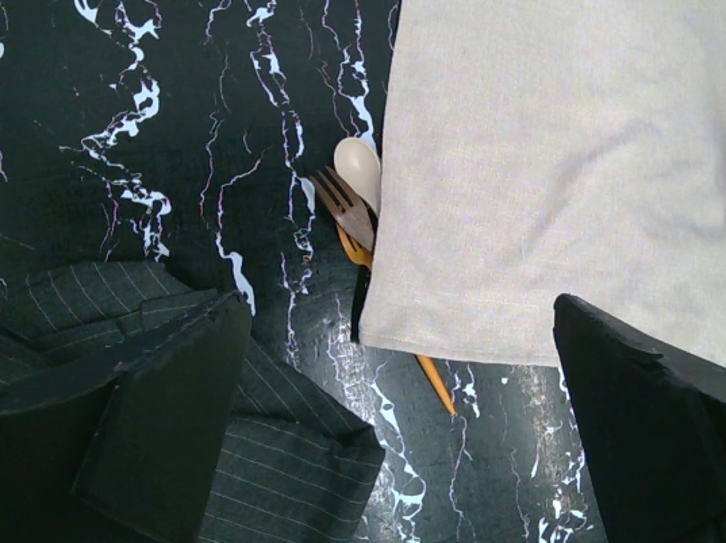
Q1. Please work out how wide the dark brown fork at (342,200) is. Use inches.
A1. Width-wise, the dark brown fork at (342,200) comes in at 0.9 inches.

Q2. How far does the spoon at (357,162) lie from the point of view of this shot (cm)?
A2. From where the picture was taken, the spoon at (357,162) is about 38.9 centimetres away.

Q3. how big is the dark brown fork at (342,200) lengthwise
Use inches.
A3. Along its longest axis, the dark brown fork at (342,200) measures 2.6 inches.

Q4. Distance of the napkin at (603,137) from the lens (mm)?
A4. Relative to the camera, the napkin at (603,137) sits at a depth of 478 millimetres.

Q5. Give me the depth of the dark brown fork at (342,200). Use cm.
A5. Measured from the camera, the dark brown fork at (342,200) is 38.0 centimetres away.

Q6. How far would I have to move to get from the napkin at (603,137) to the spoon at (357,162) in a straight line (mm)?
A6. distance from the napkin at (603,137) to the spoon at (357,162) is roughly 235 millimetres

